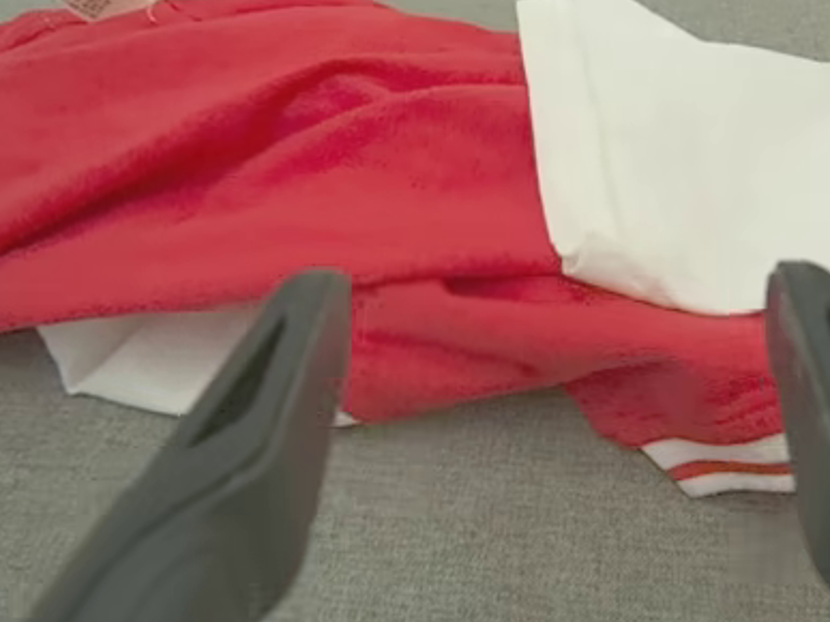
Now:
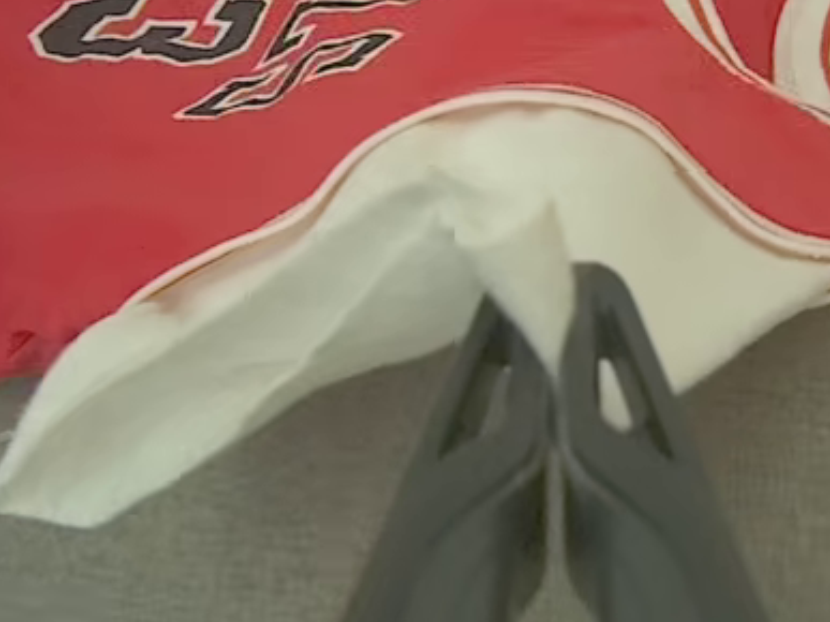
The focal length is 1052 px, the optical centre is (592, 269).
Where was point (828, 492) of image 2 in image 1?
out of view
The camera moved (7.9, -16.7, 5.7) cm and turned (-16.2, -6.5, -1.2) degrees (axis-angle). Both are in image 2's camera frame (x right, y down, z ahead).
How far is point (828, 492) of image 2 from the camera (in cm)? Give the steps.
In image 1: out of view, so can't triangulate
Depth by eye ≈ 23.3 cm
